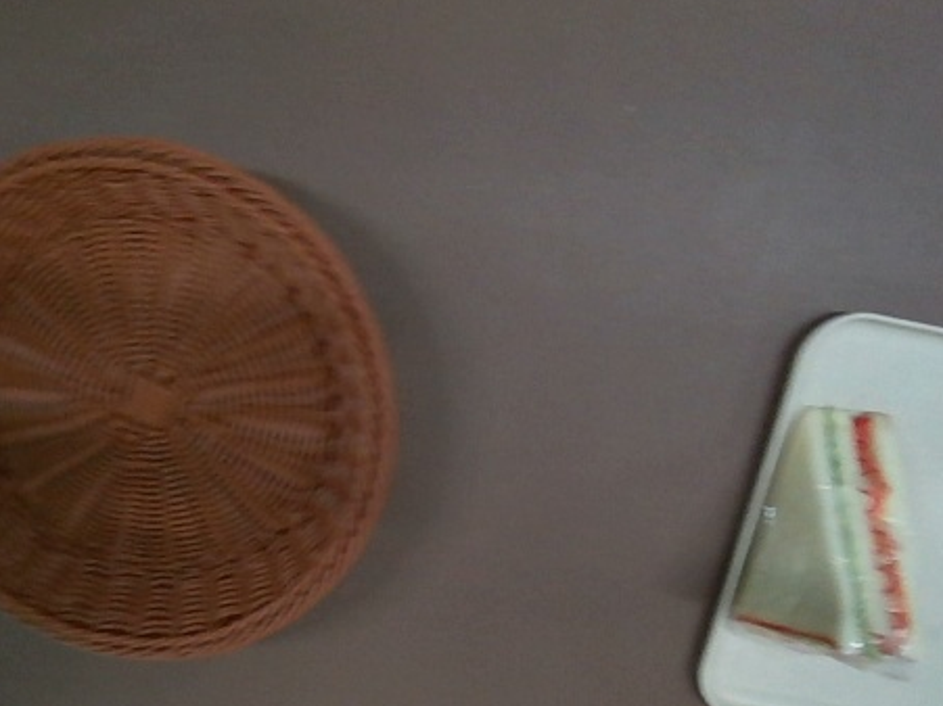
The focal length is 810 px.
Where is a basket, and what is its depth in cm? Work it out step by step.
Position in the image: (136, 393)
Opposite edges: (139, 140), (139, 656)
Apparent size = 656 − 140 = 516 px
True size ≈ 29.2 cm
Depth = focal length × true size ÷ apparent size = 810 × 29.2 ÷ 516 = 45.8 cm
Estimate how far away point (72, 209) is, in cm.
45.4
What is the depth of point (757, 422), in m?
0.483
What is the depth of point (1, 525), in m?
0.489
